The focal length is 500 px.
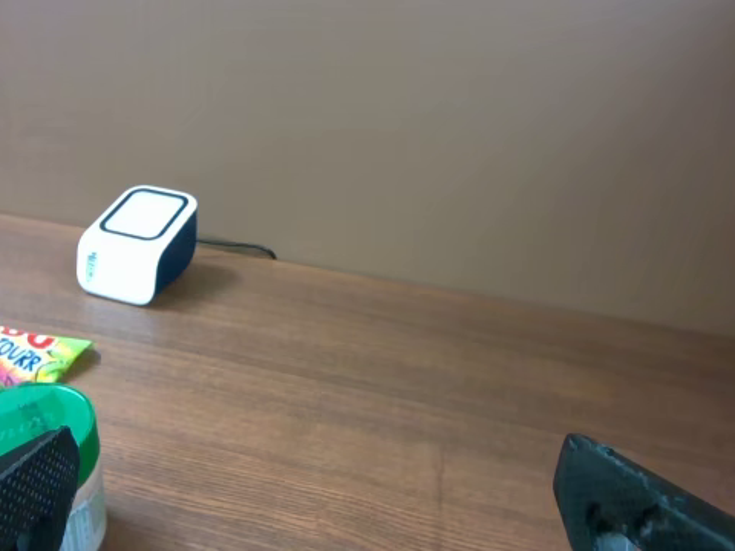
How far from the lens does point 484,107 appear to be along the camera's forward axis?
21.60 inches

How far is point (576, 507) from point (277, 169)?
0.544 m

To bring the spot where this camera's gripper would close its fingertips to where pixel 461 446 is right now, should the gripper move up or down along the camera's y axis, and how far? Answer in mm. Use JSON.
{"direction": "down", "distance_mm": 93}

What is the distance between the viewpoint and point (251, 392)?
0.392m

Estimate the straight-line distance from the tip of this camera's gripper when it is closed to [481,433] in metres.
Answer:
0.329

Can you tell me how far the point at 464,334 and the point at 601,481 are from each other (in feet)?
1.498

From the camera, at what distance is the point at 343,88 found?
54.7cm

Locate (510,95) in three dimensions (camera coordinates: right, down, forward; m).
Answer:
(0.150, -0.191, 0.542)

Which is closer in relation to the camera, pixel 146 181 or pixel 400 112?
pixel 400 112

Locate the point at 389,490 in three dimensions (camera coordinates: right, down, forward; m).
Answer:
(0.014, 0.141, 0.328)

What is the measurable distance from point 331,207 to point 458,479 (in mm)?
356

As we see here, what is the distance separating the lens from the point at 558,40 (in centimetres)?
51.9

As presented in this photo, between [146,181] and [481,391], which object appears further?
[146,181]

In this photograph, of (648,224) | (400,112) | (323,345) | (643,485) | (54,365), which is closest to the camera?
(643,485)

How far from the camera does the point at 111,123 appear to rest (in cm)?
57.3

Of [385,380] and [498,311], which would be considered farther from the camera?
[498,311]

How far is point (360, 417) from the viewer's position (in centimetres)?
38.9

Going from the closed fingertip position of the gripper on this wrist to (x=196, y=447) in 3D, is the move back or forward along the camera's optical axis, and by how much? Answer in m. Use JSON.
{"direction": "forward", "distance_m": 0.234}

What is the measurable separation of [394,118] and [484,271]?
21.6 centimetres

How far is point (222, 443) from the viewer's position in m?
0.337

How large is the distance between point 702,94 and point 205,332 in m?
0.549

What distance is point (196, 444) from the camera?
1.085ft

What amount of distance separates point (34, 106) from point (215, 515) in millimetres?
553

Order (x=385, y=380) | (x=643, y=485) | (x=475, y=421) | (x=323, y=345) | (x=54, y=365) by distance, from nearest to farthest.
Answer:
(x=643, y=485), (x=54, y=365), (x=475, y=421), (x=385, y=380), (x=323, y=345)

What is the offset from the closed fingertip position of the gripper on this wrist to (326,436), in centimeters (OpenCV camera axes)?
(-2.0, 8.3, 26.6)

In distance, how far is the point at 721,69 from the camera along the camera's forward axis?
0.525 m

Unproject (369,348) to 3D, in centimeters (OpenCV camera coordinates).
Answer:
(0.1, 7.0, 48.1)
